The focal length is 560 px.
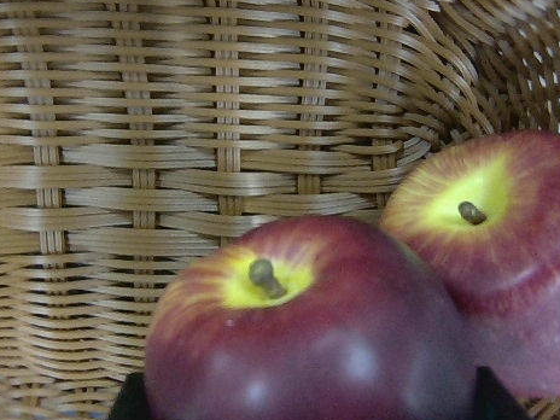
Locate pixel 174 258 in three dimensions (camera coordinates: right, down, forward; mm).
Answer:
(-40, 19, 213)

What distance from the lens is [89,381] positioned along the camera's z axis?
8.93 inches

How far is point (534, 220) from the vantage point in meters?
0.160

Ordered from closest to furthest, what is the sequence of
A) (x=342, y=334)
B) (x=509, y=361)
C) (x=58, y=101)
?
(x=342, y=334), (x=509, y=361), (x=58, y=101)

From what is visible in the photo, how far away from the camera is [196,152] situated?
0.200 m

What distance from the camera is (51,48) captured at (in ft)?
0.608

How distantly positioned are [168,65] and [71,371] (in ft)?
0.419

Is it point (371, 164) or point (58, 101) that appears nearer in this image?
point (58, 101)

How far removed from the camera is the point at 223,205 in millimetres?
207

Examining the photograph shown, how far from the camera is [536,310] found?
0.155 meters

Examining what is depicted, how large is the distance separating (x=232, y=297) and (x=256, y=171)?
0.081 m

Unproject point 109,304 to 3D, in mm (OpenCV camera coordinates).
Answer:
(-66, 36, 215)

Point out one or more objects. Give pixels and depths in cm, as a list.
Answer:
- maroon apple [309,368]: 11.3 cm
- red apple [529,257]: 15.6 cm

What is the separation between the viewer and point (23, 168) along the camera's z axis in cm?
19.5

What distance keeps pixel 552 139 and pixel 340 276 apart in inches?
3.62

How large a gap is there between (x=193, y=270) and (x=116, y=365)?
10.0 cm

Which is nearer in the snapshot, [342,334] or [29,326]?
[342,334]

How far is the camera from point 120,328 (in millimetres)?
219
